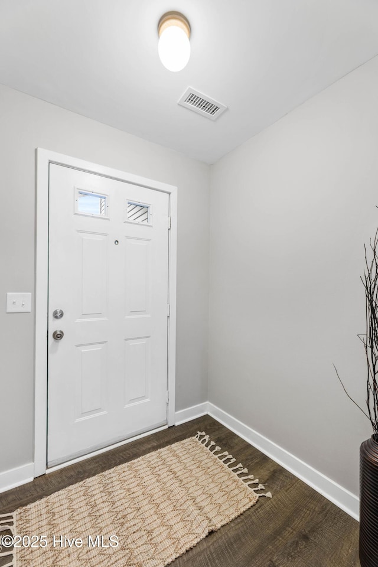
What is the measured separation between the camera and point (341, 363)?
156 cm

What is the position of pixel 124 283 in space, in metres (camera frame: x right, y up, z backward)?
(-0.52, 0.00, -2.11)

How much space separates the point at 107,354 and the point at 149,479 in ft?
2.90

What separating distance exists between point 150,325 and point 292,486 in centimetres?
148

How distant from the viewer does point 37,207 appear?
1725mm

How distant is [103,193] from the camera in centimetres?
200

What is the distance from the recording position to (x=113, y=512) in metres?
1.46

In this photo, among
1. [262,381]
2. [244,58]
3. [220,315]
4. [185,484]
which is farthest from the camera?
[220,315]

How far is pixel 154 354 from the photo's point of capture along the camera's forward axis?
2.27 meters

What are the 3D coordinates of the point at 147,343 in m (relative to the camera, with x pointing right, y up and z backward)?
(-0.35, -0.51, -2.24)

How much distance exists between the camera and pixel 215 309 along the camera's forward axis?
2570 mm

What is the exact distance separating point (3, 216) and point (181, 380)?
1901 mm

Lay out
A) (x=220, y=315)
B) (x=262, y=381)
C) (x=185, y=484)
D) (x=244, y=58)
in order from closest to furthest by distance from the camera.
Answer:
(x=244, y=58) < (x=185, y=484) < (x=262, y=381) < (x=220, y=315)

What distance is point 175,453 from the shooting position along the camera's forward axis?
6.47 feet

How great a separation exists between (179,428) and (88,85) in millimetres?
2676

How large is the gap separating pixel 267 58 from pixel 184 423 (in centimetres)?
275

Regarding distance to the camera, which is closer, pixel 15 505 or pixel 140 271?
pixel 15 505

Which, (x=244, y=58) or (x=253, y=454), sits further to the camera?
(x=253, y=454)

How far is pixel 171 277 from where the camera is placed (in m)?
2.36

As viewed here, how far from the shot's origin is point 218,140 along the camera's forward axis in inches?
87.5

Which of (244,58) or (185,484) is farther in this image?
(185,484)

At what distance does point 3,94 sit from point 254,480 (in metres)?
2.94

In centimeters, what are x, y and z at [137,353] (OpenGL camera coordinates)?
(-43, -59, -218)
